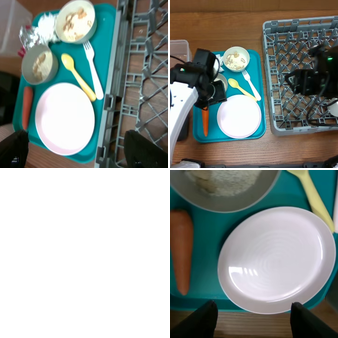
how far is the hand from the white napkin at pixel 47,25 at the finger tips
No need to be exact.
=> 422 mm
